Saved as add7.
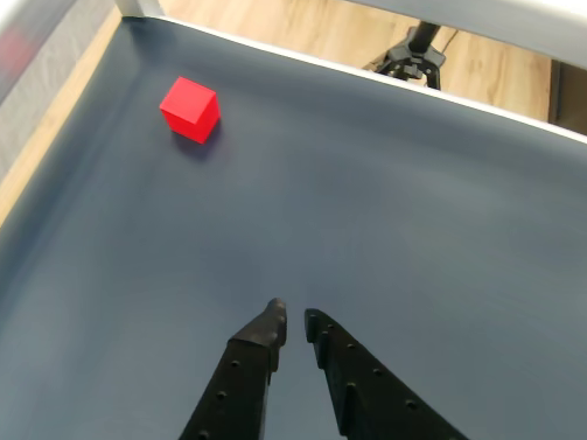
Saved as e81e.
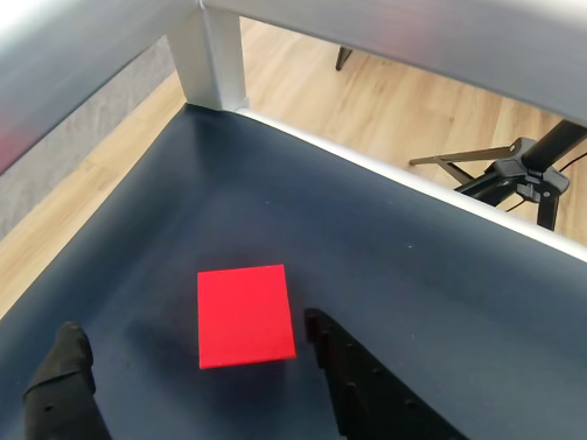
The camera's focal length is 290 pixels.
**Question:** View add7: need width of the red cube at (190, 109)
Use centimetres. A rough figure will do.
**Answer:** 4

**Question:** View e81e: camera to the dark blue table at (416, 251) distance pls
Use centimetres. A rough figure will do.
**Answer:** 13

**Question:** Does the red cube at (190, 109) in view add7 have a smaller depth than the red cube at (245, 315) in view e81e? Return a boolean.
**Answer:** False

